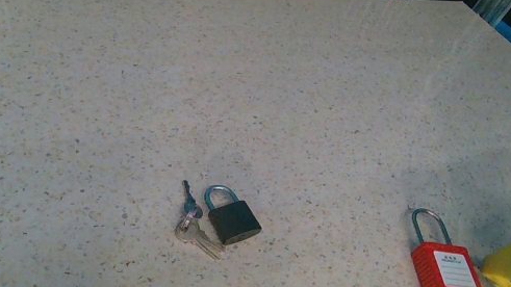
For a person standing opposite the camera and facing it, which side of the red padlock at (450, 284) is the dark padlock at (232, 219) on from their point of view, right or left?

right

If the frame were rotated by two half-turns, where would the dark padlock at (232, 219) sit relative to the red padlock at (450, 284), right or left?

left

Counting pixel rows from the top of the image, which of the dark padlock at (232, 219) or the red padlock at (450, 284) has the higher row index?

the red padlock

